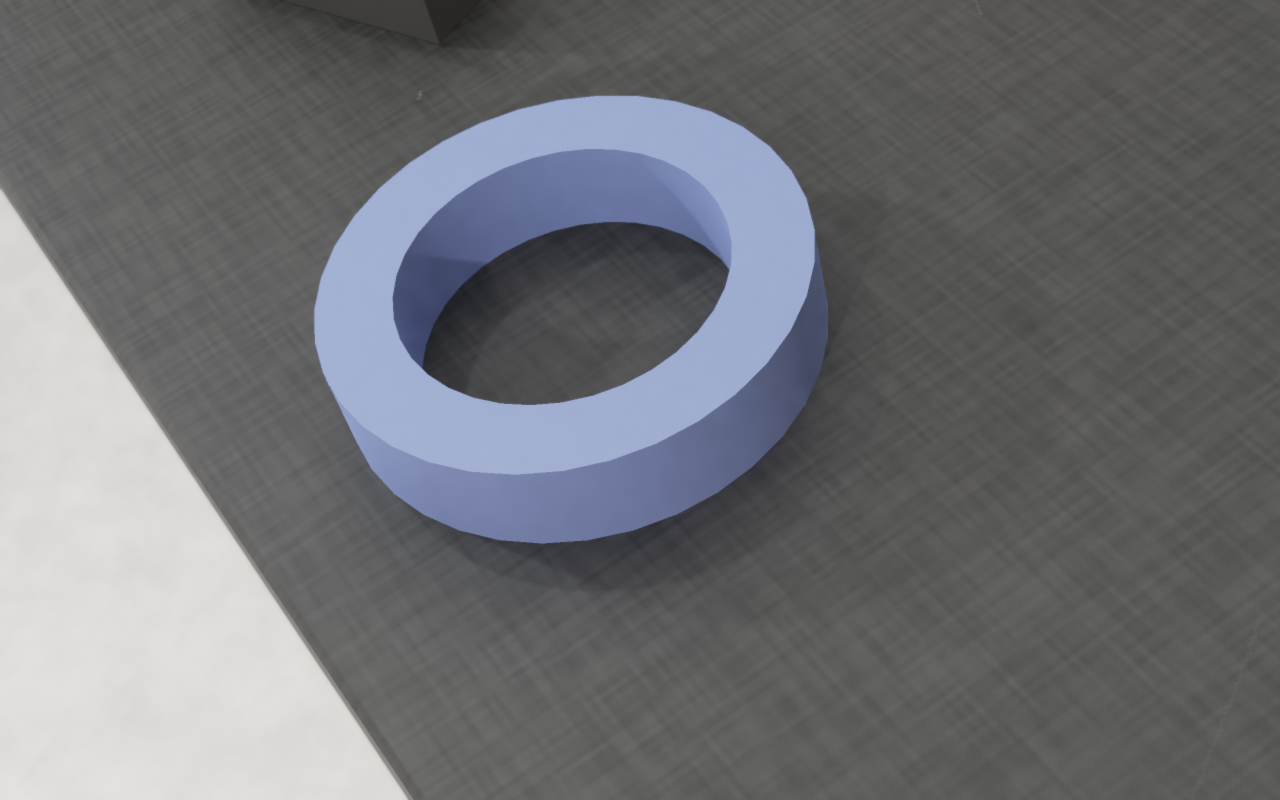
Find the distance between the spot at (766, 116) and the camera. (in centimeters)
49.0cm
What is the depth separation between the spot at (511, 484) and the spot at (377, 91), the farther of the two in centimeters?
12.1cm
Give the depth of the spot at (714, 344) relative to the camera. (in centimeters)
41.3cm
